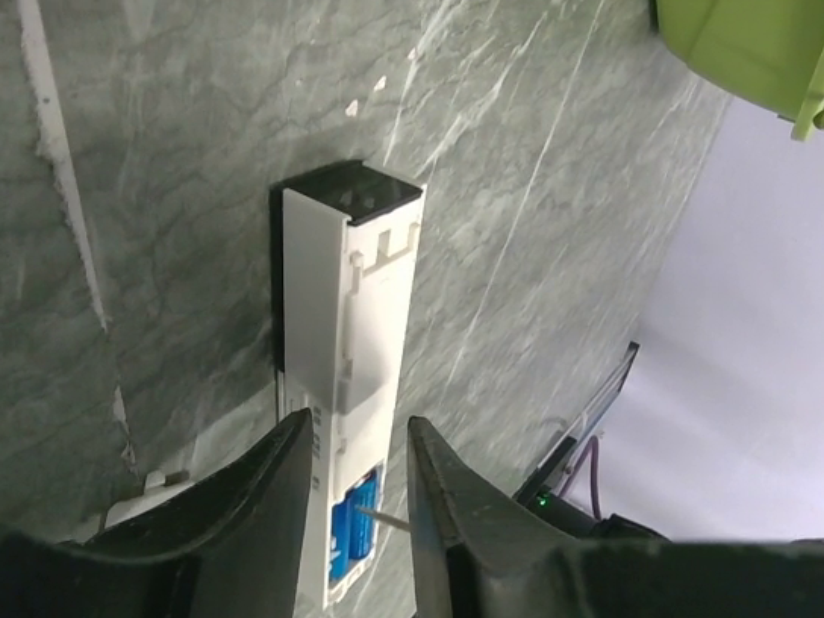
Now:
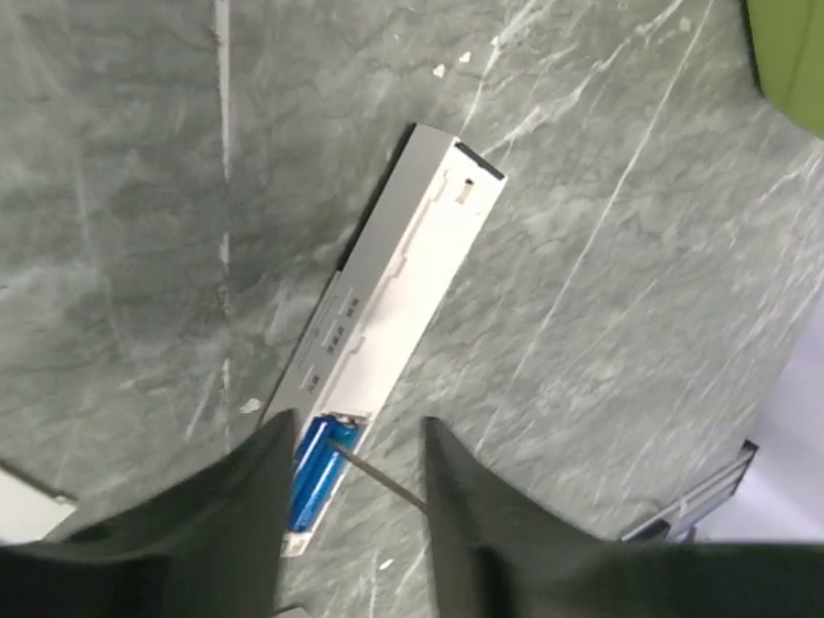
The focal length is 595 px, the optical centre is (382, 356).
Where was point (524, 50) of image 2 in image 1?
[443, 56]
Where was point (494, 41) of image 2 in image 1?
[411, 55]
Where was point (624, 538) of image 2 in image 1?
[541, 464]
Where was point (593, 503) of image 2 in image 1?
[515, 452]
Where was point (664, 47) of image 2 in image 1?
[577, 13]
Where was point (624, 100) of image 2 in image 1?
[541, 81]
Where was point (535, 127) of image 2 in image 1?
[457, 139]
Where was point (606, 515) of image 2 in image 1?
[526, 454]
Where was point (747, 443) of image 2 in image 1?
[631, 344]
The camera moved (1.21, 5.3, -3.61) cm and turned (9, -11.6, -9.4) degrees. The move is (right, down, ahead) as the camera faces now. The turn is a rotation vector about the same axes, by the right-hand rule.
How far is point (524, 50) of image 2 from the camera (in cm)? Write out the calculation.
Same point in image 1: (443, 56)
Lens distortion: small
With the camera's turn undone = (443, 56) rotated by (-9, 11.6, 9.4) degrees = (602, 177)
Shift in y = 177 - 50 = 127 px
Pixels from centre = 177 - 356 = -179 px
Depth = (focal length * move down - pixels from centre * move ahead) / shift = (595 * 5.3 - (-179) * (-3.61)) / 127 = (3153.5 - 646.19) / 127 = 2507.31 / 127 = 19.7 cm
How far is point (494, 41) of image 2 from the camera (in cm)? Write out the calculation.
Same point in image 1: (411, 55)
Lens distortion: small
With the camera's turn undone = (411, 55) rotated by (-9, 11.6, 9.4) degrees = (569, 174)
Shift in y = 174 - 41 = 133 px
Pixels from centre = 174 - 356 = -182 px
Depth = (focal length * move down - pixels from centre * move ahead) / shift = (595 * 5.3 - (-182) * (-3.61)) / 133 = (3153.5 - 657.02) / 133 = 2496.48 / 133 = 18.8 cm
